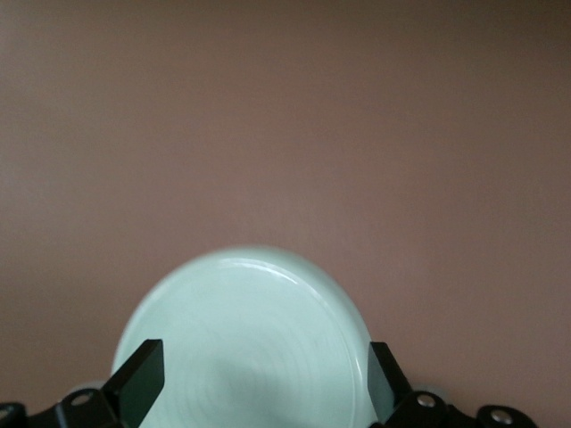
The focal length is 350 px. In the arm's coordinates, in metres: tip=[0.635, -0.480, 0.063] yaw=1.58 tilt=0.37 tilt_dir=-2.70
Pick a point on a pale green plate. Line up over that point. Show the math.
Pale green plate: at (266, 339)
Spot straight below the gripper: (285, 338)
Offset right in the picture: about -0.012 m
Offset up in the picture: about -0.001 m
Picture right, in the arm's axes = (cos(yaw), sin(yaw)) = (cos(1.58), sin(1.58)) = (-0.009, 1.000)
Picture up, in the arm's axes = (-sin(yaw), cos(yaw)) = (-1.000, -0.009)
Move = offset right * picture right + offset up * picture up = -0.012 * (-0.009, 1.000) + (-0.001) * (-1.000, -0.009) = (0.001, -0.012) m
Target = tip + move = (0.635, -0.480) + (0.001, -0.012) = (0.636, -0.492) m
Distance to move = sqrt(0.001^2 + (-0.012)^2) = 0.012 m
Lined up before the move (within 0.02 m)? 0.012 < 0.02, so yes
